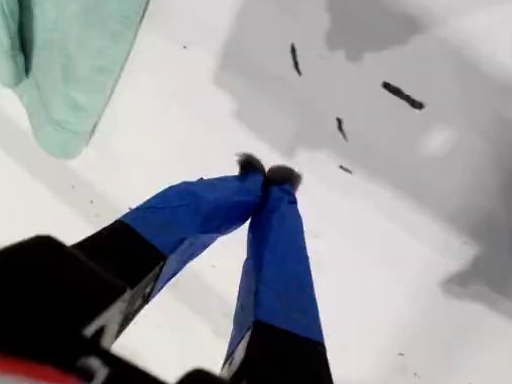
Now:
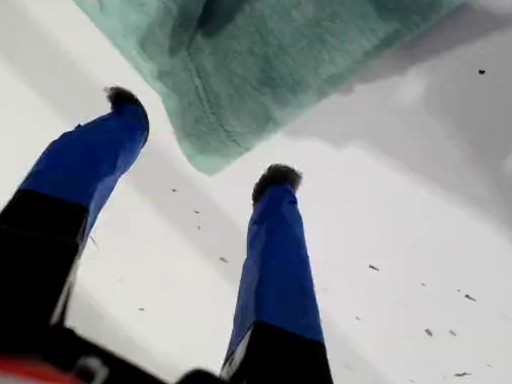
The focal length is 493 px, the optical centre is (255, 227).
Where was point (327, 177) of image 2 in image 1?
[175, 144]
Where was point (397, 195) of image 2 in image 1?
[218, 146]
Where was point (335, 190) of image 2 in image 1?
[183, 154]
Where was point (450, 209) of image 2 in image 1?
[251, 149]
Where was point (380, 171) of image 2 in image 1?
[203, 130]
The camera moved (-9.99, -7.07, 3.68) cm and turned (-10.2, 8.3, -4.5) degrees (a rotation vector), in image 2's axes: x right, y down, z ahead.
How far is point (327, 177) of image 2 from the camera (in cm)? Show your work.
In image 1: (175, 144)
Lens distortion: small
Corrected for the turn = (175, 144) rotated by (10.2, -8.3, 4.5) degrees = (104, 35)
Parallax in x = 104 - 327 = -223 px
Pixels from centre = 104 - 255 = -151 px
Depth = (focal length × move right - pixels from centre × move ahead) / parallax = (493 × (-9.99) - (-151) × 3.68) / (-223) = (-4925.07 - (-555.68)) / (-223) = -4369.39 / (-223) = 19.6 cm
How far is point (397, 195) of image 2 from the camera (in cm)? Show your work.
In image 1: (218, 146)
Lens distortion: small
Corrected for the turn = (218, 146) rotated by (10.2, -8.3, 4.5) degrees = (152, 43)
Parallax in x = 152 - 397 = -245 px
Pixels from centre = 152 - 255 = -103 px
Depth = (focal length × move right - pixels from centre × move ahead) / parallax = (493 × (-9.99) - (-103) × 3.68) / (-245) = (-4925.07 - (-379.04)) / (-245) = -4546.03 / (-245) = 18.6 cm
